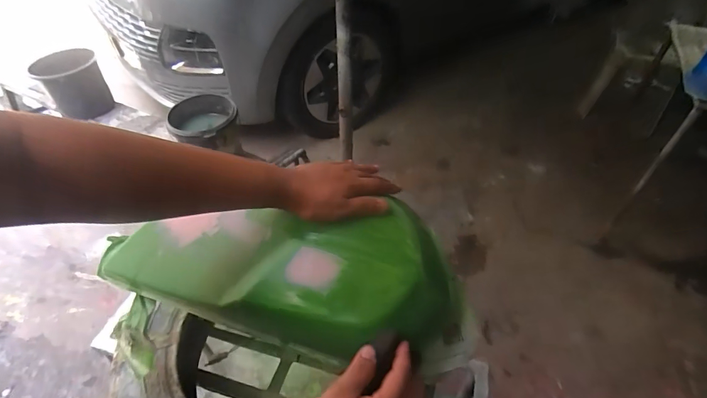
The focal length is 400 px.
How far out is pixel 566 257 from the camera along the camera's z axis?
5.190ft

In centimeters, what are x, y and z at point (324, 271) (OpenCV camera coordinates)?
(-3.3, 8.5, 46.2)

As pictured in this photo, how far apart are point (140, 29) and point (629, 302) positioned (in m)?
2.234

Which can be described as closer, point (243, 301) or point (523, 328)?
point (243, 301)

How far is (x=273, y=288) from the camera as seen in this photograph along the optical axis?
476mm

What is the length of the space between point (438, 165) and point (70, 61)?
183.8 cm

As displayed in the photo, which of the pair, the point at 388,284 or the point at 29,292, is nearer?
the point at 388,284

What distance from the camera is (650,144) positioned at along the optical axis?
1.555m

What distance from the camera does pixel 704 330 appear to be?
1208mm

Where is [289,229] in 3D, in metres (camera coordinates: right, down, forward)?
(-0.083, 0.040, 0.514)

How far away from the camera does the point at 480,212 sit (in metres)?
1.769

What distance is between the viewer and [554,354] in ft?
4.407

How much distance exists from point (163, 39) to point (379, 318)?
1.795 meters

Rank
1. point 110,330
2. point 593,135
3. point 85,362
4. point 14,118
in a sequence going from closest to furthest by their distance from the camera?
point 14,118, point 110,330, point 85,362, point 593,135

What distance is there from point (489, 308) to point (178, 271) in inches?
48.89

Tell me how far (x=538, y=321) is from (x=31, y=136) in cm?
152.1

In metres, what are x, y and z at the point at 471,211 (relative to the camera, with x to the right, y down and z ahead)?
(0.531, 0.055, 1.776)

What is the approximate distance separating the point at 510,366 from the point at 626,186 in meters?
0.807

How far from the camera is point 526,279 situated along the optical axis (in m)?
1.559

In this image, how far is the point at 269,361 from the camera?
4.519 ft

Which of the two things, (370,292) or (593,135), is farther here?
(593,135)

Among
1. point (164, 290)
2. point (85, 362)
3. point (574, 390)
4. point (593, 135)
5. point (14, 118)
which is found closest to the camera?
point (14, 118)

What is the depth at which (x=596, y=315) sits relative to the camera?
1375 millimetres
